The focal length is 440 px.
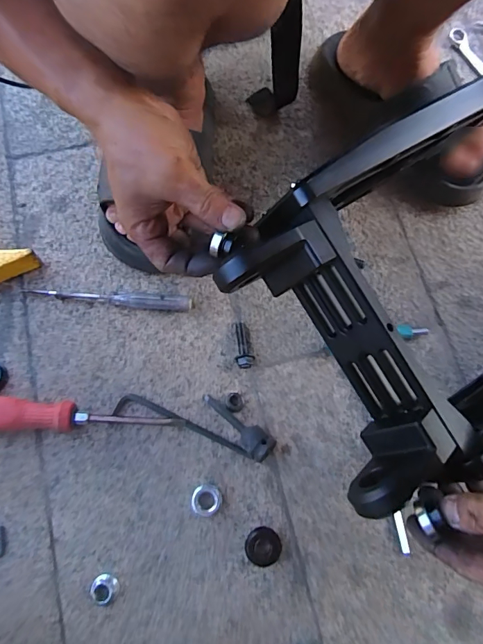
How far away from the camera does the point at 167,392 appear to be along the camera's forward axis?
0.421m

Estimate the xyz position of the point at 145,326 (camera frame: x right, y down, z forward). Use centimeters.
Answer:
(-9.5, 0.4, 44.0)

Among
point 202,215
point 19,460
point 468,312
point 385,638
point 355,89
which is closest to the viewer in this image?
point 202,215

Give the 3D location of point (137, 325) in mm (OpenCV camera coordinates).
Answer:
(-103, 3, 441)

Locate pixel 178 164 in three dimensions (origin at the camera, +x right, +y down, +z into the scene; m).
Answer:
(-0.041, -0.102, 0.287)

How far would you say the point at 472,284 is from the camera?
0.466m

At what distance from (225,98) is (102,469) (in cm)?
43.0

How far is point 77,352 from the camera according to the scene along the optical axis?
43.1 centimetres

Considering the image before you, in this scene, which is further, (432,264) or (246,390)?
(432,264)

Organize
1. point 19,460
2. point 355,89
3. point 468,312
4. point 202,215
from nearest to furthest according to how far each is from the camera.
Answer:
point 202,215
point 19,460
point 468,312
point 355,89

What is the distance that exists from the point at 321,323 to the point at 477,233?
25.3cm

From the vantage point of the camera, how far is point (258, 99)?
53.1cm

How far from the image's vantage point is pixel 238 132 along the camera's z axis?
519mm

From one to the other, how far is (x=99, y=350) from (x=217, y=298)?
12.6cm

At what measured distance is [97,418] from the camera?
40.0cm

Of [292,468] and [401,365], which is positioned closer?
[401,365]

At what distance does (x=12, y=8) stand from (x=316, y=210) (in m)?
0.233

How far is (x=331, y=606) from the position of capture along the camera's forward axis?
1.212 ft

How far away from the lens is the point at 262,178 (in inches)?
19.65

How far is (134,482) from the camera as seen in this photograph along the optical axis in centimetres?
39.4

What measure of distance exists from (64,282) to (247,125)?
0.275 m

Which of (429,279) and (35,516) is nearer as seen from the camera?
(35,516)

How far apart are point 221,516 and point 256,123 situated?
42.5 centimetres
